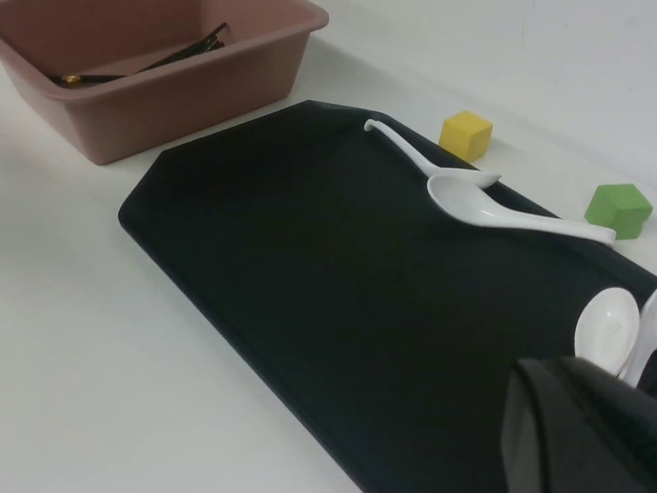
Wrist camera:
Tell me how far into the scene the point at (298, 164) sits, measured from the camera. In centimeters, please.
58 cm

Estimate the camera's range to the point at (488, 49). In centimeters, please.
69 cm

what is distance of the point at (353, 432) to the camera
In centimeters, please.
37 cm

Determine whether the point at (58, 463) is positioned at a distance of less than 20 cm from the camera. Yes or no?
no

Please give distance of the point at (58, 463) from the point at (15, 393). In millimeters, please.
63 mm

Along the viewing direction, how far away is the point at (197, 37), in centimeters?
80 cm

